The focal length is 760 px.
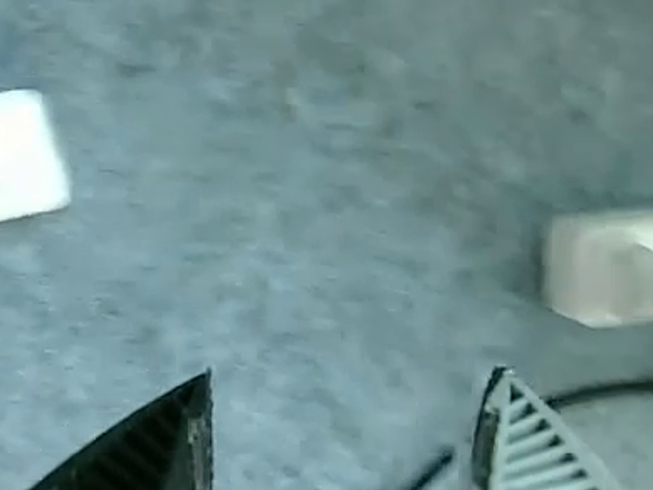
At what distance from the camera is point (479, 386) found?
0.240m

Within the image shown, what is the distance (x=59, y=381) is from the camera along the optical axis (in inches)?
8.22

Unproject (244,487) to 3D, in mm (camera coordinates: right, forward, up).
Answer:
(-25, 227, -74)

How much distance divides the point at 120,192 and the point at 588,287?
13.5 cm

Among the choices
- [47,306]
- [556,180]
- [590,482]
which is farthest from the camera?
[556,180]

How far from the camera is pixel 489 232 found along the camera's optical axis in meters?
0.233

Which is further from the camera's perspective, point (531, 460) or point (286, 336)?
point (286, 336)

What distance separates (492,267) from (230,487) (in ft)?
0.341

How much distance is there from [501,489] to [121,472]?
51 millimetres

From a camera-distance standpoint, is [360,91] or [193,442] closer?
[193,442]

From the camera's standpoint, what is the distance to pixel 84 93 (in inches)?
7.89

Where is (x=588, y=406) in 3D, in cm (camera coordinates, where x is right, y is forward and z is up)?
(8.4, 25.0, -5.2)

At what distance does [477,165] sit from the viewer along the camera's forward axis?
230 mm

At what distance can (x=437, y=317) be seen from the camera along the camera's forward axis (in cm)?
23.3

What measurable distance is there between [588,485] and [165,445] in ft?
0.191

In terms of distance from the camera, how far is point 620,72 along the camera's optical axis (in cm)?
23.7

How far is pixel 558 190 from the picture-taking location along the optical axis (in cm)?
23.7

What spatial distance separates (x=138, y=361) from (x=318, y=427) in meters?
0.058

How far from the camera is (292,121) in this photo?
0.215 m

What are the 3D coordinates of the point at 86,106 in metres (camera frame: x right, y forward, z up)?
(-0.064, 0.201, 0.037)

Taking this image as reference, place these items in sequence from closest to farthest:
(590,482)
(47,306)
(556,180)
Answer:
(590,482) → (47,306) → (556,180)

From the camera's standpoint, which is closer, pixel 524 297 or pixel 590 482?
pixel 590 482

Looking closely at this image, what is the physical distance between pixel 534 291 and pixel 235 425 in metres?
0.100
